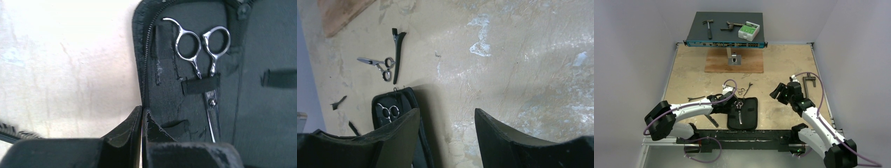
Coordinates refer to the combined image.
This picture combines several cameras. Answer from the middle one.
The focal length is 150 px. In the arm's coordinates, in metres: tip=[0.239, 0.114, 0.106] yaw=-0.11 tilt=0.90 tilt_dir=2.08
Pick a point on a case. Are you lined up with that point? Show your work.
Case: pixel (414, 101)
Spot straight below the gripper: (484, 97)
Offset right in the picture: about -0.129 m
Offset up in the picture: about -0.019 m
Picture right, in the arm's axes = (cos(yaw), sin(yaw)) = (cos(-0.11), sin(-0.11)) = (0.994, -0.110)
Picture up, in the arm's axes = (-sin(yaw), cos(yaw)) = (0.110, 0.994)
Move = offset right * picture right + offset up * picture up = -0.129 * (0.994, -0.110) + (-0.019) * (0.110, 0.994) = (-0.130, -0.005) m
Goal = tip + move = (0.239, 0.114) + (-0.130, -0.005) = (0.109, 0.109) m
Distance to move = sqrt((-0.130)^2 + (-0.005)^2) = 0.130 m
Lined up (within 0.02 m)? 0.130 >= 0.02, so no
